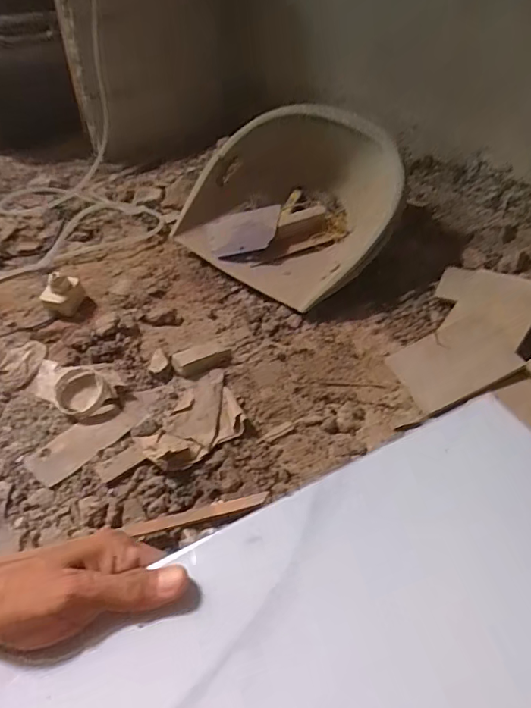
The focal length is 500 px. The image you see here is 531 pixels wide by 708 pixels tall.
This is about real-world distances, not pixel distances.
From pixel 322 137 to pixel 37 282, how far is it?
0.703 meters

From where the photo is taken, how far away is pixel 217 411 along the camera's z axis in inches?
29.85

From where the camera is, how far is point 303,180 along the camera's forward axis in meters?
1.215

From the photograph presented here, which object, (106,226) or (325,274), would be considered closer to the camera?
(325,274)

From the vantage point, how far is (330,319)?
3.183 ft

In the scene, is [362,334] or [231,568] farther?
[362,334]

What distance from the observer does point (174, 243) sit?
3.732 ft

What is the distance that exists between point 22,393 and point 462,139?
1205 mm

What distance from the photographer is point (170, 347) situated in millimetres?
871

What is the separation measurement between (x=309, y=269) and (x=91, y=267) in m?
0.480

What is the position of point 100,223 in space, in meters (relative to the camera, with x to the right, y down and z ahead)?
(-0.419, -0.332, 1.263)

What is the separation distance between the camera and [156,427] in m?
0.730

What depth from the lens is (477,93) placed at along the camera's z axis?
4.140ft

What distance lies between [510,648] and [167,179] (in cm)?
137.5

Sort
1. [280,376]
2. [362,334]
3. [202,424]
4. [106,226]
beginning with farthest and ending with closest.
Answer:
1. [106,226]
2. [362,334]
3. [280,376]
4. [202,424]

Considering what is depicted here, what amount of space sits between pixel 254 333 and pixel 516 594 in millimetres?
692

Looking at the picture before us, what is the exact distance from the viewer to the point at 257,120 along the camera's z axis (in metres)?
1.200

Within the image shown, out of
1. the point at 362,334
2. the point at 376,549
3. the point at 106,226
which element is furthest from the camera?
the point at 106,226

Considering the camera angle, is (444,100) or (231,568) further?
(444,100)

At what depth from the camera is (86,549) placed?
1.063 ft

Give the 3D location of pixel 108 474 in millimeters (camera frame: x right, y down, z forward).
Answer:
(-213, 164, 675)

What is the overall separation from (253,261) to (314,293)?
167mm

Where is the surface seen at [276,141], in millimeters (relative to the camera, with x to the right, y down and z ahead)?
(26, -496, 1160)
